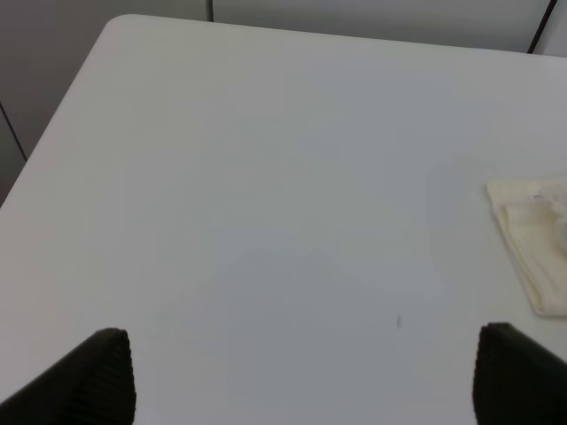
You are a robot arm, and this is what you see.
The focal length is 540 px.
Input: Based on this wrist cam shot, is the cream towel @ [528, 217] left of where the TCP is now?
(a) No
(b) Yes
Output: a
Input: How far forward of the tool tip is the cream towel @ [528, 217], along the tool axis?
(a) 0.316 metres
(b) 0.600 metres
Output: a
